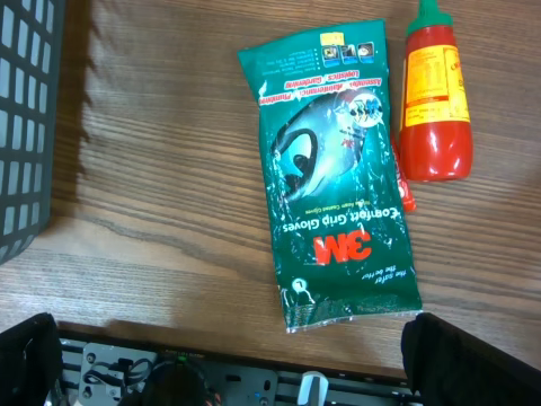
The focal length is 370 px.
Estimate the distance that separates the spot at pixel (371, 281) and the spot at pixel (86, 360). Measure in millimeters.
The distance is about 296 mm.
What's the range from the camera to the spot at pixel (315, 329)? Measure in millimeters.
396 mm.
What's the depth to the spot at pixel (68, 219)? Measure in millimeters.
Roughly 369 mm.
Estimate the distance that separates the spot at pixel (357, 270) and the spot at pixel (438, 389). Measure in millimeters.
approx 295 mm
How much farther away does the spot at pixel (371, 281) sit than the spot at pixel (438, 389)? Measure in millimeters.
Looks like 290 mm.
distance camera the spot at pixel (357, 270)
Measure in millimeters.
That's 379 mm.
